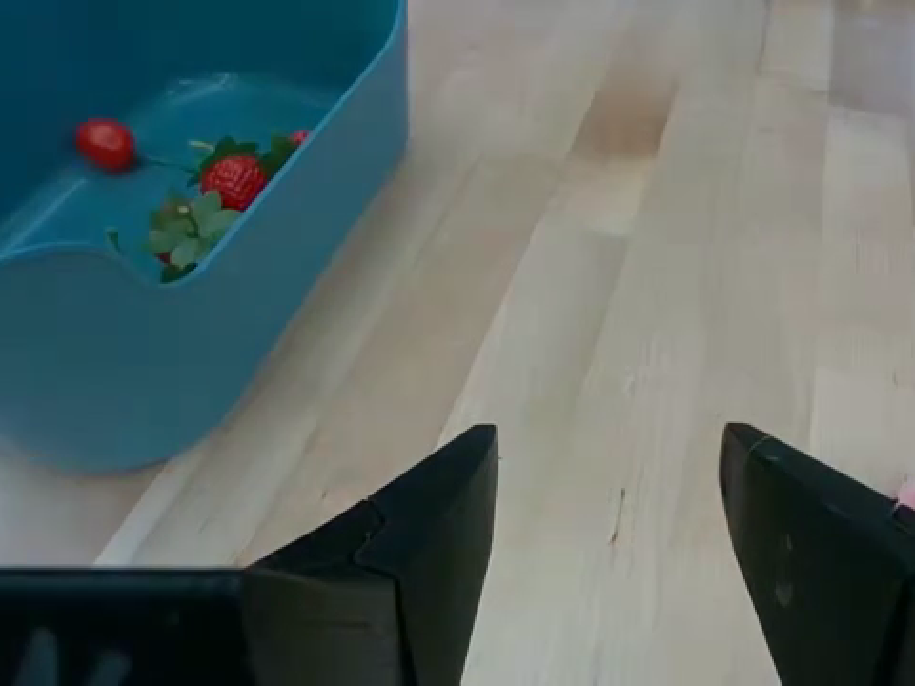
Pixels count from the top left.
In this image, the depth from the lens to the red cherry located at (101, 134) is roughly 30.9 centimeters.
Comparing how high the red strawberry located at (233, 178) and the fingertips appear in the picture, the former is higher.
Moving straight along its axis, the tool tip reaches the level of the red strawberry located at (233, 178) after 19.4 centimeters.
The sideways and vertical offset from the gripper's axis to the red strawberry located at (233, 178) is 15.6 centimeters left and 3.3 centimeters up.
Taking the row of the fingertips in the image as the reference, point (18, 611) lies below it.
